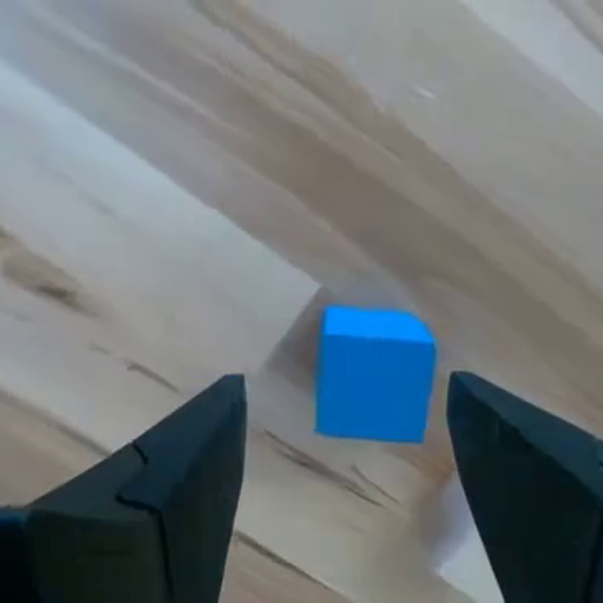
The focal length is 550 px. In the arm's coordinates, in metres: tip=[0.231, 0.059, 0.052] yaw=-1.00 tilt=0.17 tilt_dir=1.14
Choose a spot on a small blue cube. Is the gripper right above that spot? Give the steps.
Small blue cube: at (379, 345)
Where the gripper would land: (355, 345)
Error right in the image ≈ 0.006 m
Error up in the image ≈ 0.001 m
Image right, in the arm's axes = (cos(yaw), sin(yaw)) = (cos(-1.00), sin(-1.00)) = (0.540, -0.841)
Image up, in the arm's axes = (-sin(yaw), cos(yaw)) = (0.841, 0.540)
Move = error right × image right + error up × image up = 0.006 × (0.540, -0.841) + 0.001 × (0.841, 0.540) = (0.004, -0.005) m
Target = tip + move = (0.231, 0.059) + (0.004, -0.005) = (0.235, 0.054) m
Length of the move = √(0.004² + (-0.005)²) = 0.006 m
Lined up (within 0.02 m)? 0.006 < 0.02, so yes
